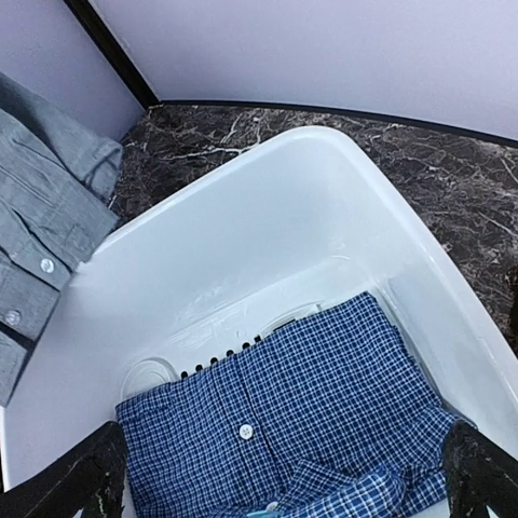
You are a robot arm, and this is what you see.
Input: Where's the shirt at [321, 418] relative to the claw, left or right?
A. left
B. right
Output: B
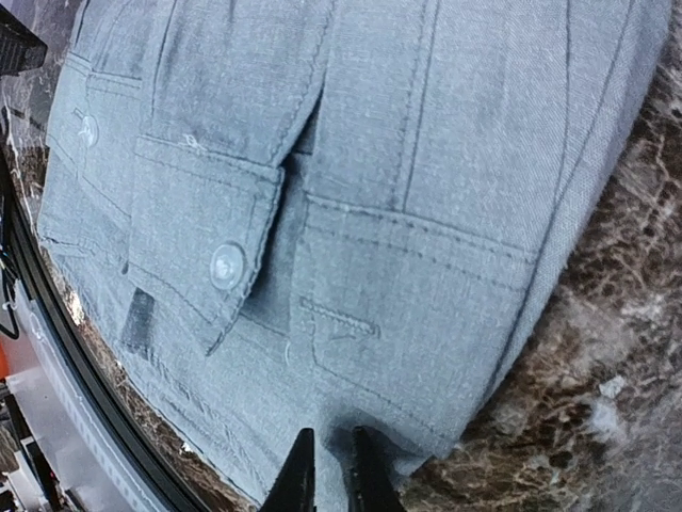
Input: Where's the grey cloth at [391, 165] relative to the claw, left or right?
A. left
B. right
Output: B
